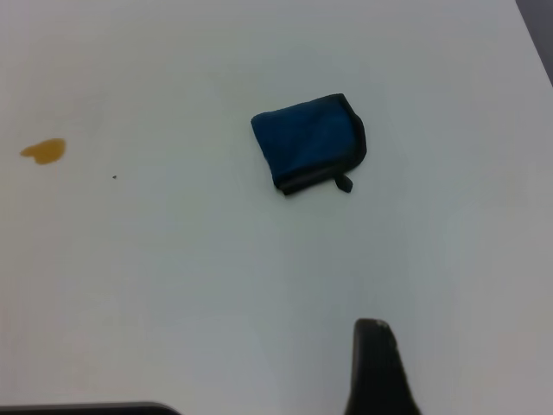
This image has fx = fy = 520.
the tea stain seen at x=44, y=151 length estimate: 1.7 inches.
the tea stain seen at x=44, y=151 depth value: 23.8 inches.
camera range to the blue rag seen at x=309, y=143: 22.5 inches.
